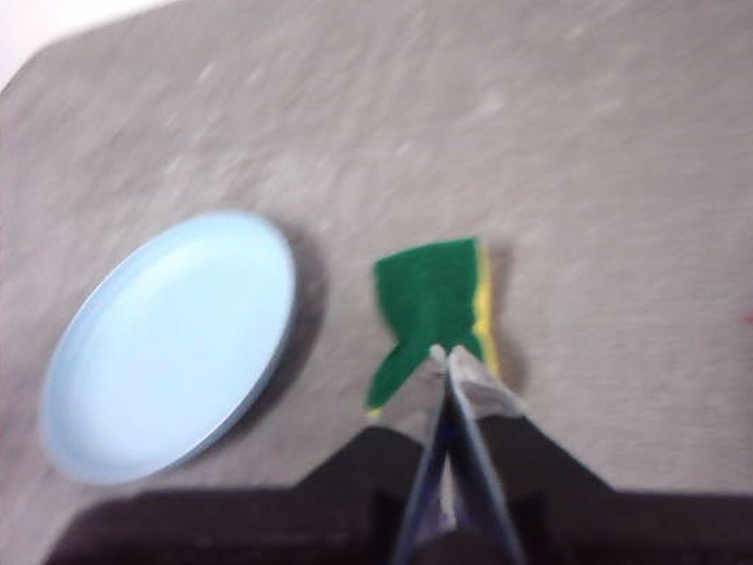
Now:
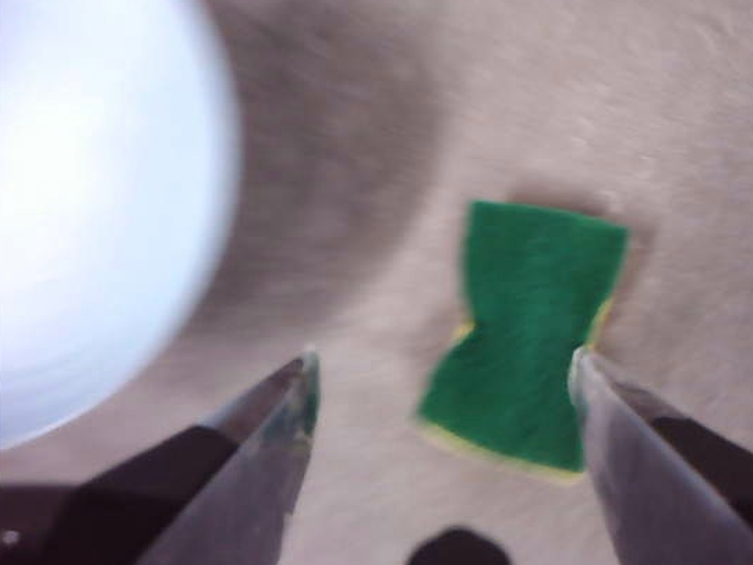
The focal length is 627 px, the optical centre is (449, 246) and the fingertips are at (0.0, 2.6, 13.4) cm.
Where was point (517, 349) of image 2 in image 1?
[425, 333]
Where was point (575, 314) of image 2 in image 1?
[459, 299]
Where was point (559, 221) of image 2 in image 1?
[431, 248]
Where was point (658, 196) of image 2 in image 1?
[504, 230]
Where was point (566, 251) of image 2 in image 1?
[441, 262]
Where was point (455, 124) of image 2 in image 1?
[363, 242]
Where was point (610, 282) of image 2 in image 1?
[476, 272]
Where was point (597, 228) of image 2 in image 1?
[457, 243]
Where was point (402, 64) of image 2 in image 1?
[323, 222]
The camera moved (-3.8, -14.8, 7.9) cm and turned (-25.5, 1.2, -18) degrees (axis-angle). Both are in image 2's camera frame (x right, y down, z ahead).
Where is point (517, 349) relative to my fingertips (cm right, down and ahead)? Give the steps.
Match in image 1: (425, 333)
Lens distortion: small
With the camera's turn undone = (425, 333) rotated by (25.5, -1.2, 18) degrees = (429, 37)
Disparity in y = 37 - 349 = -312 px
Pixels from centre = 37 - 246 = -209 px
Depth = (focal length * move down - pixels from centre * move ahead) / disparity = (627 * (-14.8) - (-209) * 7.9) / (-312) = (-9279.6 - (-1651.1)) / (-312) = -7628.5 / (-312) = 24.5 cm
Right of the camera = (x - centre x) * depth / focal length = (517 - 449) * 24.5 / 627 = 2.7 cm
Down from the camera = (y - centre y) * depth / focal length = (349 - 246) * 24.5 / 627 = 4.0 cm
From the fingertips = (right, down, depth) - fingertips = (2.7, 4.0, 24.5) - (0.0, 2.6, 13.4) = (2.7, 1.4, 11.1) cm
Between the fingers? no
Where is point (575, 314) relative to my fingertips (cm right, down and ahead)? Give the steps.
Match in image 1: (459, 299)
Lens distortion: small
With the camera's turn undone = (459, 299) rotated by (25.5, -1.2, 18) degrees = (474, 13)
Disparity in y = 13 - 314 = -301 px
Pixels from centre = 13 - 246 = -233 px
Depth = (focal length * move down - pixels from centre * move ahead) / disparity = (627 * (-14.8) - (-233) * 7.9) / (-301) = (-9279.6 - (-1840.7)) / (-301) = -7438.9 / (-301) = 24.7 cm
Right of the camera = (x - centre x) * depth / focal length = (575 - 449) * 24.7 / 627 = 5.0 cm
Down from the camera = (y - centre y) * depth / focal length = (314 - 246) * 24.7 / 627 = 2.7 cm
From the fingertips = (right, down, depth) - fingertips = (5.0, 2.7, 24.7) - (0.0, 2.6, 13.4) = (5.0, 0.1, 11.3) cm
Between the fingers? no
